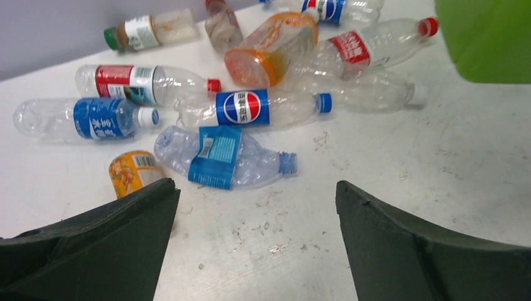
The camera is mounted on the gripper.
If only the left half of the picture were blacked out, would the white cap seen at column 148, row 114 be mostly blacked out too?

Yes

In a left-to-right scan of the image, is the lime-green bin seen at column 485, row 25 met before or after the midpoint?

After

